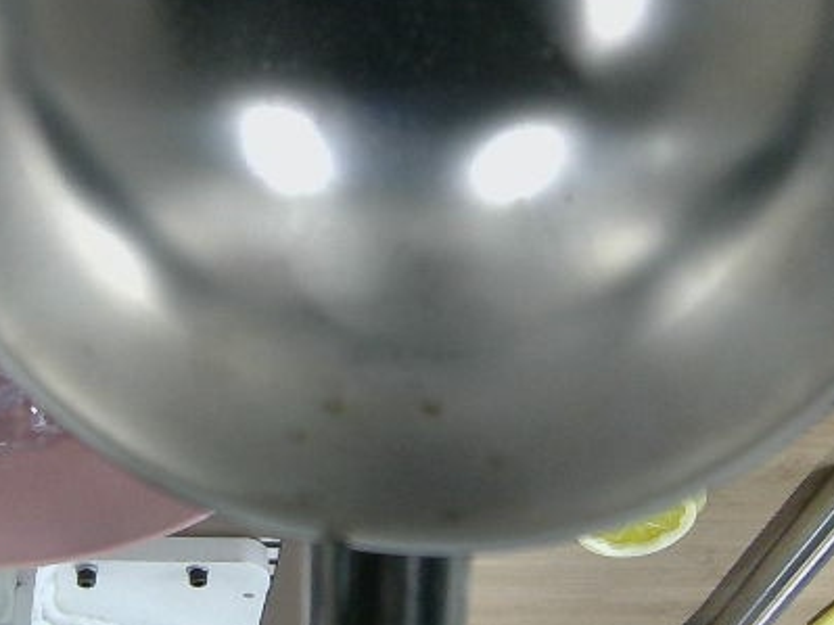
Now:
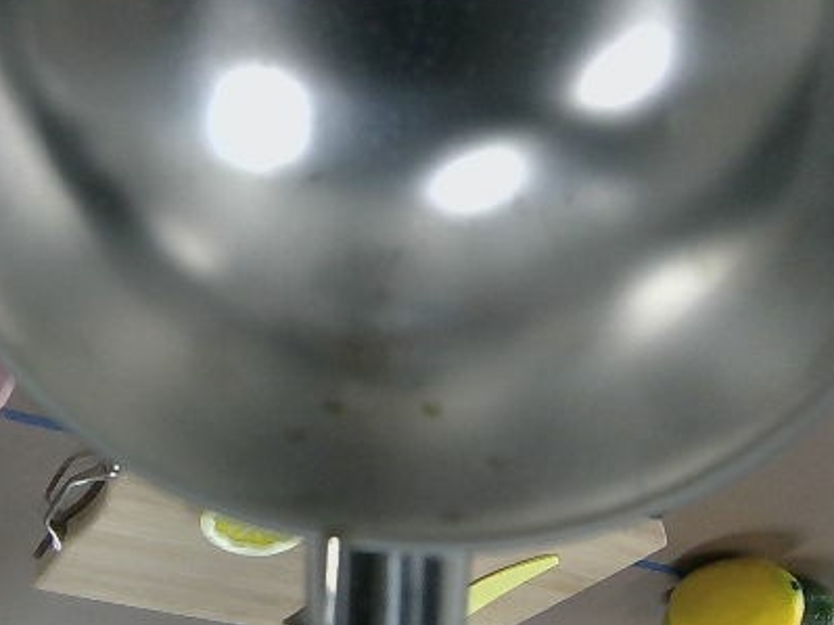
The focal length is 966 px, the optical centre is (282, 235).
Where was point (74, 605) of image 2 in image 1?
out of view
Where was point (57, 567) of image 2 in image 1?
hidden
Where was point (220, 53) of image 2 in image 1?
moved
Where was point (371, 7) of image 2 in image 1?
moved
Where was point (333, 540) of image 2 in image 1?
moved
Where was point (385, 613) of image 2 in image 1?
moved
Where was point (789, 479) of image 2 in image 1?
out of view
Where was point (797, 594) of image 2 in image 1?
out of view
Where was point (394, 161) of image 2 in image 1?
moved
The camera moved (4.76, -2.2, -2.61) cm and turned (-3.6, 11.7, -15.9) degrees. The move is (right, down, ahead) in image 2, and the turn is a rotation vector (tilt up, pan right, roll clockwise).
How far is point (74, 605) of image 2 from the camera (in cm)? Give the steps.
In image 1: out of view, so can't triangulate
Estimated depth: about 70.9 cm
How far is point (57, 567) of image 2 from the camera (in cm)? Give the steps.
In image 1: hidden, so can't triangulate
Estimated depth: about 61.3 cm
